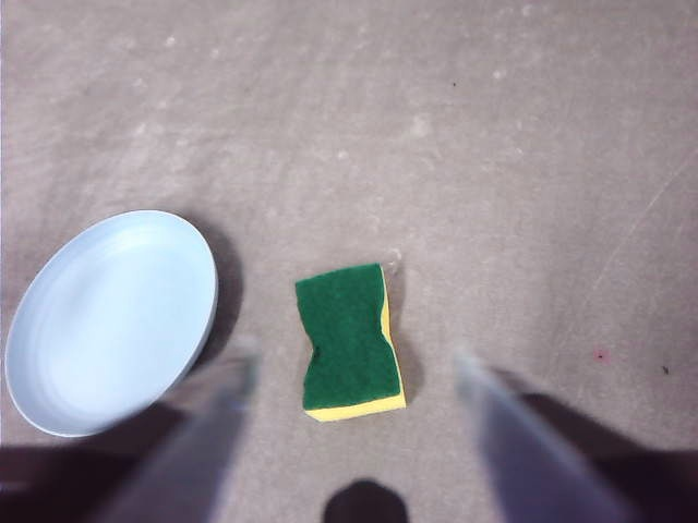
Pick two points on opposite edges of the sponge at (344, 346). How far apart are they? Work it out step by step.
True size ≈ 10.7 cm
Edges: (331, 270), (356, 416)
Size in the image = √((356 − 331)² + (416 − 270)²) = 148 px
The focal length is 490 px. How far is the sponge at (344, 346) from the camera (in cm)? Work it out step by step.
Distance from the camera = focal length × true size ÷ size in the image = 490 × 10.7 ÷ 148 = 35.4 cm
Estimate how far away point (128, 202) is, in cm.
51.4
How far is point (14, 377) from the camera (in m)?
0.424
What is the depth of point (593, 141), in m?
0.396
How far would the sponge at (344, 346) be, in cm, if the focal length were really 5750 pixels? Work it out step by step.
Distance from the camera = focal length × true size ÷ size in the image = 5750 × 10.7 ÷ 148 = 415.7 cm
